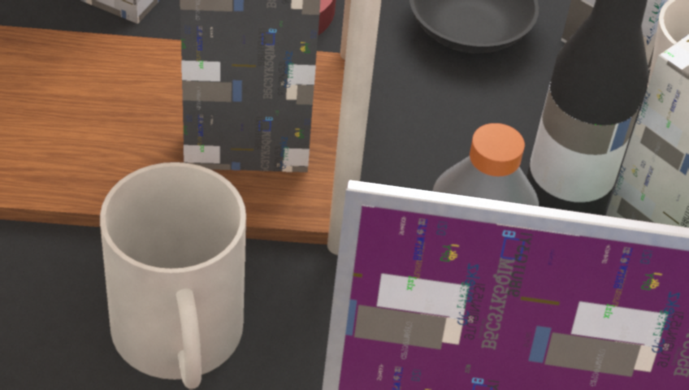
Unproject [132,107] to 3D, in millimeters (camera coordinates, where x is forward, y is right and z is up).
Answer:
(1010, -155, 64)

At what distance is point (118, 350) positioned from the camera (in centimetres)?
88.2

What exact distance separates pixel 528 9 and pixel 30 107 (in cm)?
39.7

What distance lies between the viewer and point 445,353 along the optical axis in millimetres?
759

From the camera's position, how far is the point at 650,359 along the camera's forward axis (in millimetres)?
746

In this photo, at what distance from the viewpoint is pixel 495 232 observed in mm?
706

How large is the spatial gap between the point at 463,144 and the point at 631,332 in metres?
0.318

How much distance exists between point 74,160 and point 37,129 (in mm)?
41

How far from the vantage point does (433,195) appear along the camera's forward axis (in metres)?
0.702

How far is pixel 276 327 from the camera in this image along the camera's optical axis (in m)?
0.906

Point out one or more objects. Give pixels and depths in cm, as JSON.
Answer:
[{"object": "mug", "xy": [166, 301], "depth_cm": 81.2}]

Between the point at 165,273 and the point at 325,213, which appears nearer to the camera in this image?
the point at 165,273

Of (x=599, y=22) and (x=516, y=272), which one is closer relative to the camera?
(x=516, y=272)

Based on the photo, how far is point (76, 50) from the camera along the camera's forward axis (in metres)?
1.045

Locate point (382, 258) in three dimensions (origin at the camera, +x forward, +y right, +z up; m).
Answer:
(0.724, 0.020, -0.033)

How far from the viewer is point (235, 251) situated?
81.3 cm

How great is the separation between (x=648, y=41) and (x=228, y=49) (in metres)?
0.346
